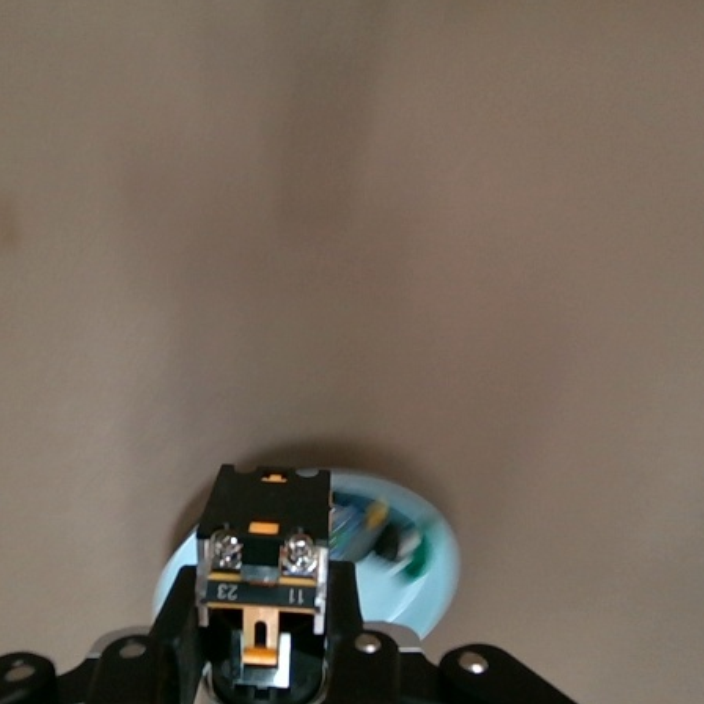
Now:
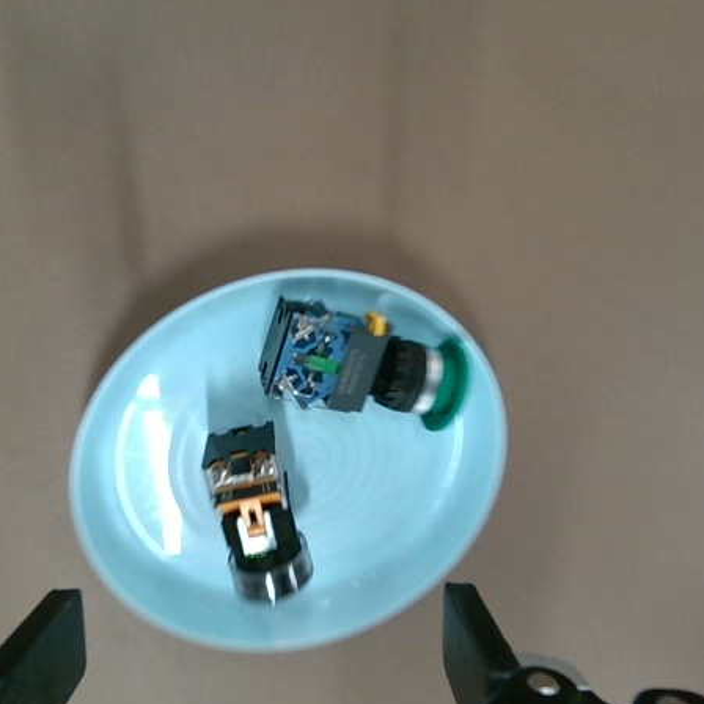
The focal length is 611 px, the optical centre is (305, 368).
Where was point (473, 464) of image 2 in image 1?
[423, 596]
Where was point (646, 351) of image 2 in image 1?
[559, 534]
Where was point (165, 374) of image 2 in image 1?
hidden
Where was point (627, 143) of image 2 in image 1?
[562, 413]
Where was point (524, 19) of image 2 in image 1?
[500, 341]
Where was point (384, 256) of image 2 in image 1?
[383, 466]
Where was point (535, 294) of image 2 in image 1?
[484, 495]
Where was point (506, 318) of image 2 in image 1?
[462, 507]
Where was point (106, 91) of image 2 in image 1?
[219, 365]
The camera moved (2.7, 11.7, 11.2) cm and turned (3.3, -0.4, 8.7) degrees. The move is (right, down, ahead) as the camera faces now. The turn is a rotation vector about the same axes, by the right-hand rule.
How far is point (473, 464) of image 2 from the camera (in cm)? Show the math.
In image 1: (423, 596)
Lens distortion: small
With the camera's turn undone = (423, 596) rotated by (-3.3, 0.4, -8.7) degrees = (467, 616)
Parallax in y = 616 - 464 = 152 px
Pixels from centre = 616 - 368 = 248 px
Depth = (focal length * move down - pixels from centre * move ahead) / parallax = (611 * 11.7 - 248 * 11.2) / 152 = (7148.7 - 2777.6) / 152 = 4371.1 / 152 = 28.8 cm
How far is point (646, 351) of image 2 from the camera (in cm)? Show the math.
In image 1: (559, 534)
Lens distortion: small
With the camera's turn undone = (559, 534) rotated by (-3.3, 0.4, -8.7) degrees = (593, 531)
Parallax in y = 531 - 351 = 180 px
Pixels from centre = 531 - 368 = 163 px
Depth = (focal length * move down - pixels from centre * move ahead) / parallax = (611 * 11.7 - 163 * 11.2) / 180 = (7148.7 - 1825.6) / 180 = 5323.1 / 180 = 29.6 cm
